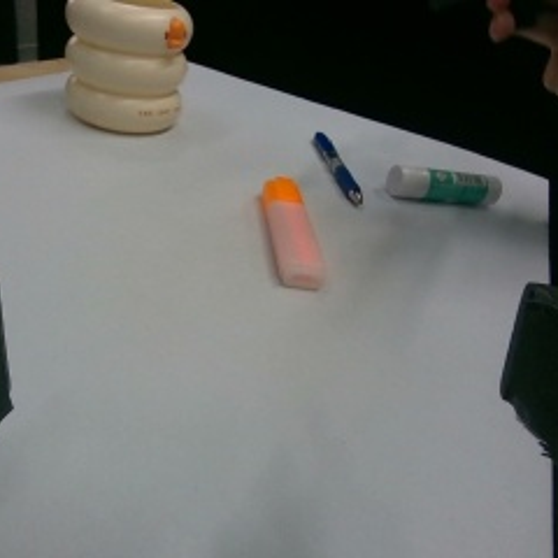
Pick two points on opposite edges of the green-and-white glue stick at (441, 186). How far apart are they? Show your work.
Actual span ~ 10.1 cm
Edge pixels: (387, 181), (501, 192)
Span in the image = sqrt((501 - 387)**2 + (192 - 181)**2) = 115 px
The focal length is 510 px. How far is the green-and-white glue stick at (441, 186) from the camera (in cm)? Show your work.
Distance = focal length * actual span / span in the image = 510 * 10.1 / 115 = 44.8 cm
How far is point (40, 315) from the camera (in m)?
0.234
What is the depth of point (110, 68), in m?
0.400
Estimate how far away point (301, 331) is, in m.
0.256
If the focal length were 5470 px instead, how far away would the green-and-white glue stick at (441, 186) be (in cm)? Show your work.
Distance = focal length * actual span / span in the image = 5470 * 10.1 / 115 = 480.4 cm
